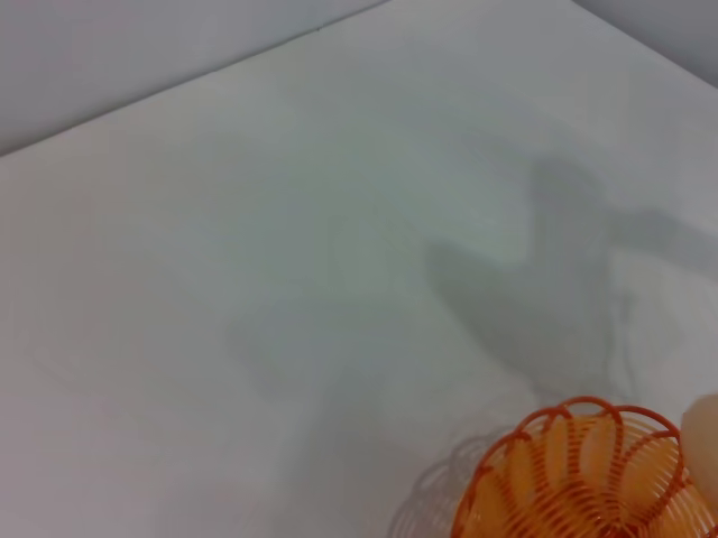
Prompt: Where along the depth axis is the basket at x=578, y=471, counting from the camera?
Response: approximately 34.8 cm

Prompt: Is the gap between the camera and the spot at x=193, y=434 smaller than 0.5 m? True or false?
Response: true

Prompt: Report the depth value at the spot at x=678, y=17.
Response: approximately 77.9 cm

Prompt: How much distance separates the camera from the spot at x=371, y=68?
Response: approximately 59.7 cm

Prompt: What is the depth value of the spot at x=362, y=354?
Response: approximately 38.9 cm

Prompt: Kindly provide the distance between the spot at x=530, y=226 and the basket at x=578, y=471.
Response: approximately 21.4 cm

